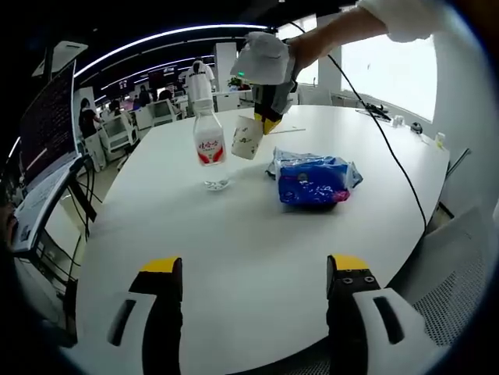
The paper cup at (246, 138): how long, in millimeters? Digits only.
81
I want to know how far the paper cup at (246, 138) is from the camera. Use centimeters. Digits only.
31.1
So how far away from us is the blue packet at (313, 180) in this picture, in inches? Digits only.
11.1
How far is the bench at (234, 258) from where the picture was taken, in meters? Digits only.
0.206
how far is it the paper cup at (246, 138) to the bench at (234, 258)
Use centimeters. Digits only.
21.6
